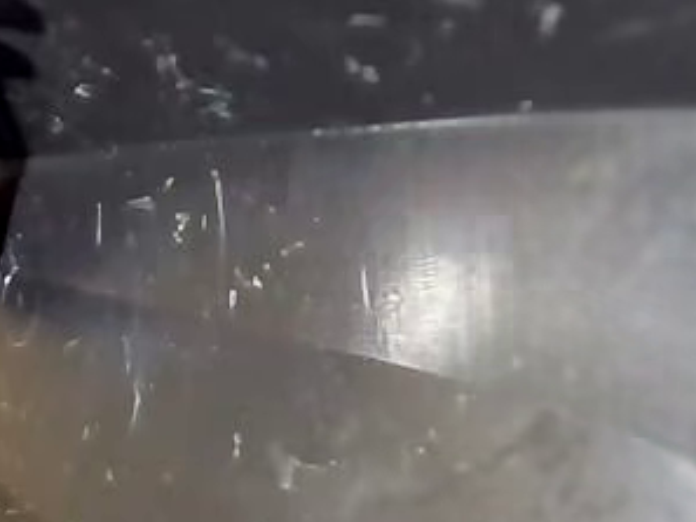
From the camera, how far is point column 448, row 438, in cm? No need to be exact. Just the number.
8
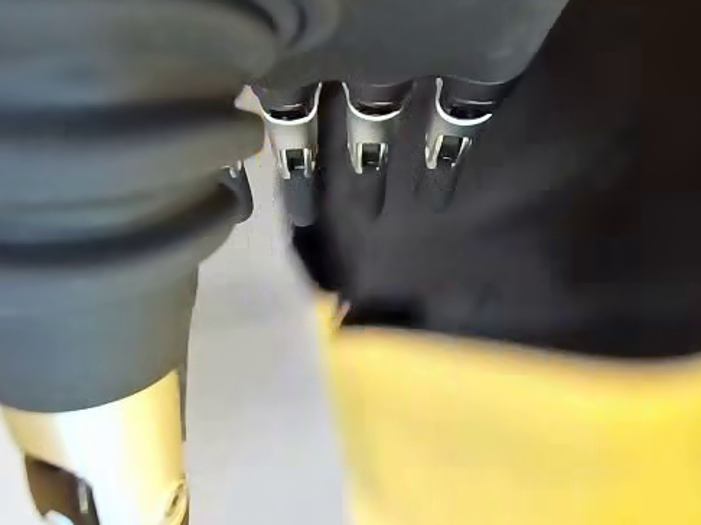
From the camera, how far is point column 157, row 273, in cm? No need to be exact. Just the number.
6
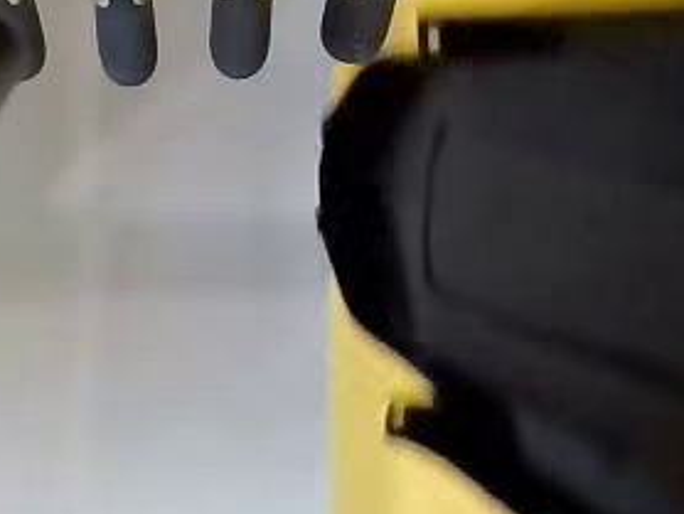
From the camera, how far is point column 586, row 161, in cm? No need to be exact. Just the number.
24
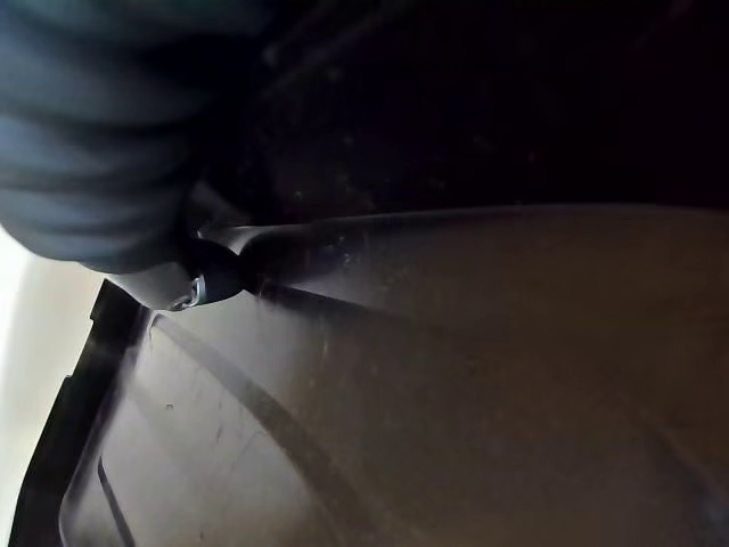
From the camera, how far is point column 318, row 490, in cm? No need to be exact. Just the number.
10
